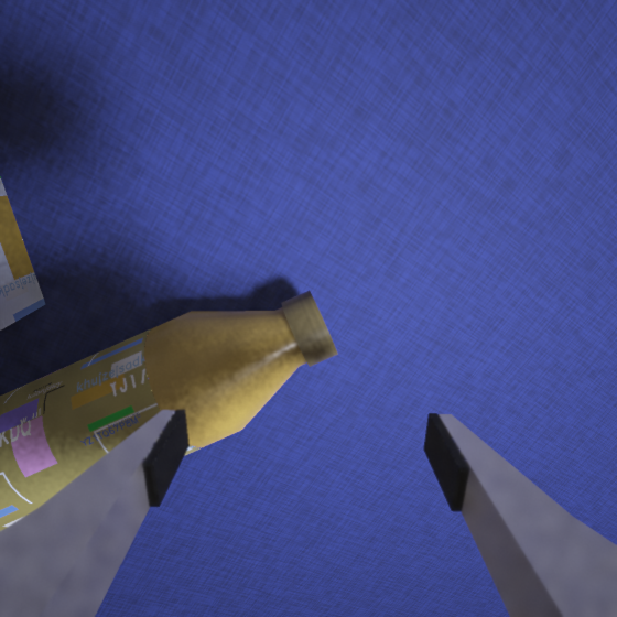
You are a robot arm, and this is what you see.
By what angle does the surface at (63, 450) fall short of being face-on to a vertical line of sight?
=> 16 deg
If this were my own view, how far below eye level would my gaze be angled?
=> 69 deg
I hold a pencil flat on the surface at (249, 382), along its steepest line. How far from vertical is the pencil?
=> 66 deg
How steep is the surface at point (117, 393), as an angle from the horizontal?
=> 39 deg
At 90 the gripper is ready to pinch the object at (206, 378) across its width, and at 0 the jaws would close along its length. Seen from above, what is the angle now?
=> 23 deg
